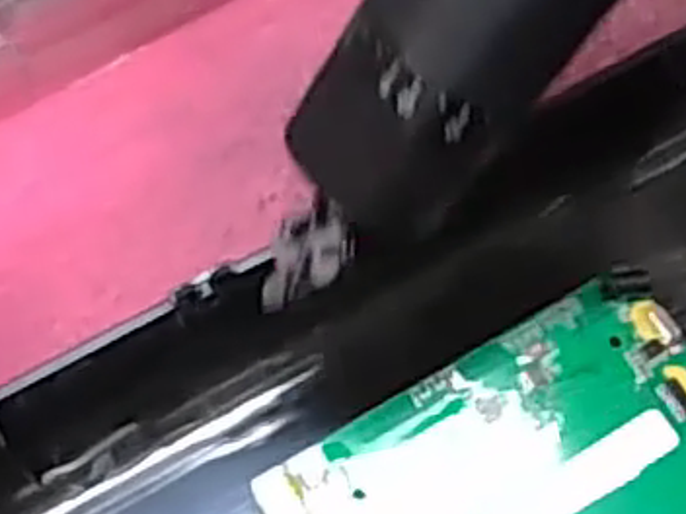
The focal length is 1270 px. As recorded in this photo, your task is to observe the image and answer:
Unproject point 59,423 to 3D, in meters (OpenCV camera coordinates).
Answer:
(-0.067, 0.039, 0.298)

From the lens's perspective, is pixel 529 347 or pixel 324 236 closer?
pixel 324 236

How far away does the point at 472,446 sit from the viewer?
29.8 centimetres

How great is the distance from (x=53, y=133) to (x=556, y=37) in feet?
0.555

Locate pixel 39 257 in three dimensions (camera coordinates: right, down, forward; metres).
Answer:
(-0.078, 0.000, 0.324)

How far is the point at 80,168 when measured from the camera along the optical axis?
33.3 cm

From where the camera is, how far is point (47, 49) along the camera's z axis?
0.339 m

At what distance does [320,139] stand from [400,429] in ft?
0.315

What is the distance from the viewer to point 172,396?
305mm

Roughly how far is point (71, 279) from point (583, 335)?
0.128m

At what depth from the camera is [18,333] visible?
0.315 m

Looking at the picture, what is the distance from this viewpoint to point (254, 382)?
12.04 inches

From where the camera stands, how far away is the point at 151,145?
33.7 cm

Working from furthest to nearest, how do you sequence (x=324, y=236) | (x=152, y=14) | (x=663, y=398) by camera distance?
(x=152, y=14), (x=663, y=398), (x=324, y=236)

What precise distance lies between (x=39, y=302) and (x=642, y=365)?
0.149 m

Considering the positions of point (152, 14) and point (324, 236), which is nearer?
point (324, 236)

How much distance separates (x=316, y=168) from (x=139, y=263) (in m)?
0.107

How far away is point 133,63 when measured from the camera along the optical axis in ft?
1.135

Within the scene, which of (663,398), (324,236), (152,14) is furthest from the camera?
(152,14)

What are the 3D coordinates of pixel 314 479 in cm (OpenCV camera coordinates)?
(-0.7, 5.1, 29.1)

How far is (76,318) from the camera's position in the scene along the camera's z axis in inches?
12.46

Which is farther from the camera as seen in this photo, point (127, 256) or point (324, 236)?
point (127, 256)
